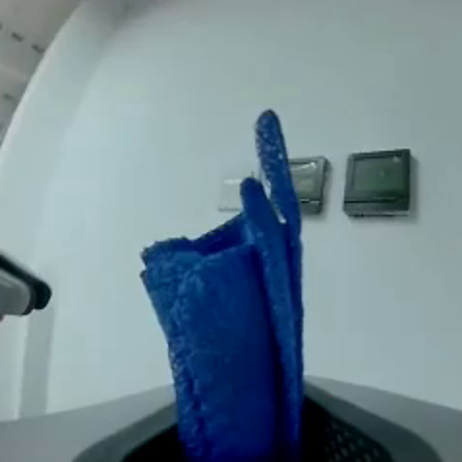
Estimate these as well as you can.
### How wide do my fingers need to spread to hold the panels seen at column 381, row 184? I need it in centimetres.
8.8 centimetres

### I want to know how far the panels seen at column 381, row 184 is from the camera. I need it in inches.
14.2 inches

